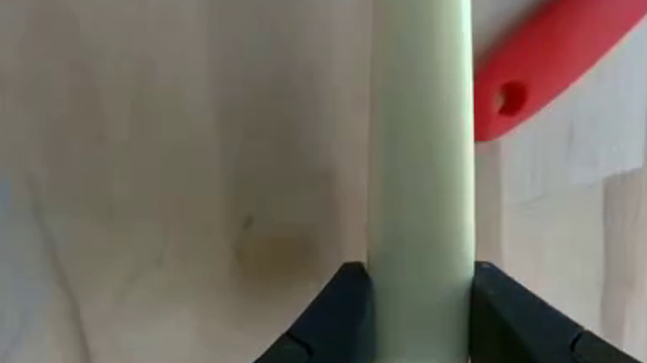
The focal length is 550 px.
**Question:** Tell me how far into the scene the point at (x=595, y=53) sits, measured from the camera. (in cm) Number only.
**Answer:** 11

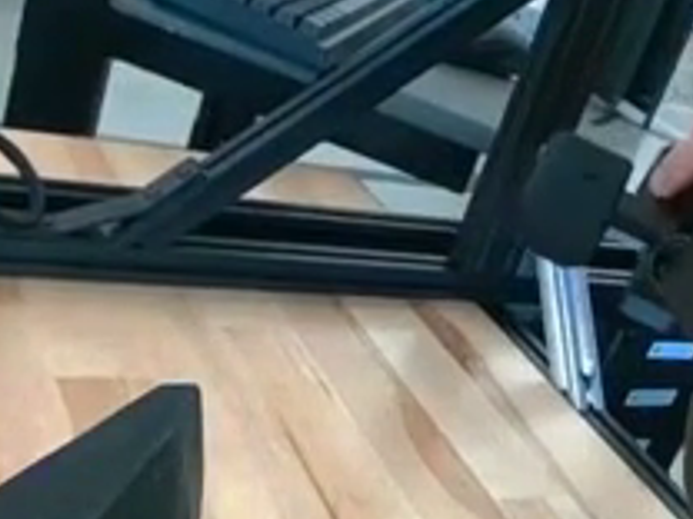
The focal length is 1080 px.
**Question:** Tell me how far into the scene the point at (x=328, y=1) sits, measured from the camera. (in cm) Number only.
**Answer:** 83

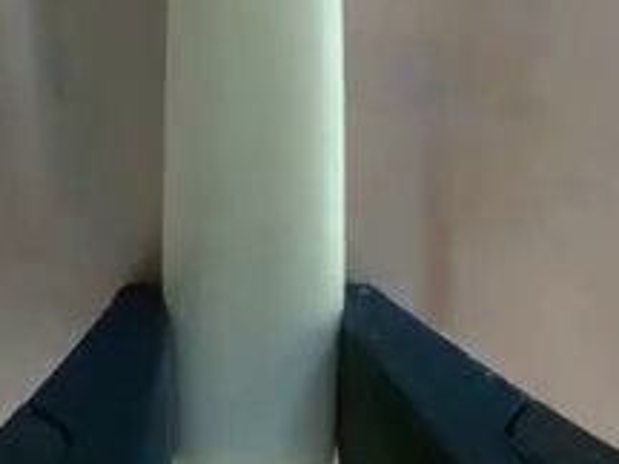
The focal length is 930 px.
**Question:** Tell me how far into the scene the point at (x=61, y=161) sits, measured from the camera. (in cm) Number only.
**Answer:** 8

